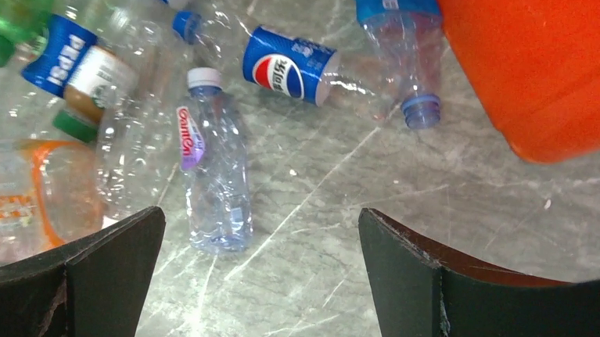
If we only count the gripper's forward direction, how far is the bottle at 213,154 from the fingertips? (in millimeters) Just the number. 158
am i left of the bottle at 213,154 nope
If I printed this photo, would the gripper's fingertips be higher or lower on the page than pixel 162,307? higher
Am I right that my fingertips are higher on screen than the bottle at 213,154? nope
